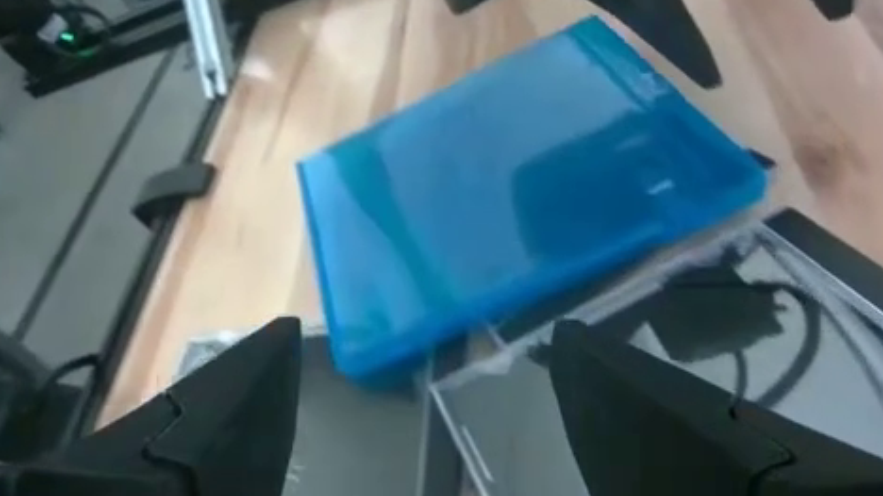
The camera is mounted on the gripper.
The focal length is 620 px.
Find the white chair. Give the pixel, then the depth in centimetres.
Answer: Not found.
